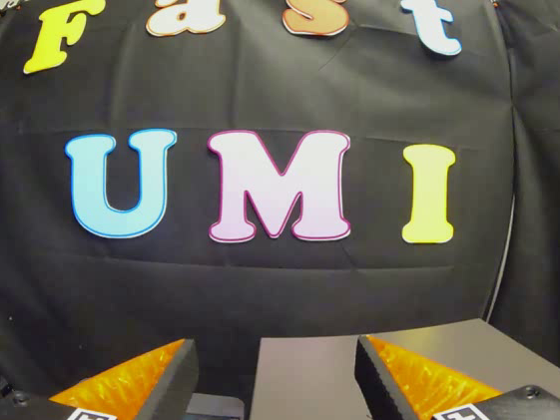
what is distance of the spot at x=101, y=14 to the camera
A: 75cm B: 36cm C: 17cm
A

Distance of the spot at x=33, y=325 from the lens?
A: 154cm B: 613cm C: 307cm D: 77cm
D

distance the spot at x=396, y=192 and the spot at x=33, y=325
A: 121cm B: 68cm C: 214cm D: 380cm
A

Give me the depth of the spot at x=122, y=117.
A: 36cm B: 78cm
B

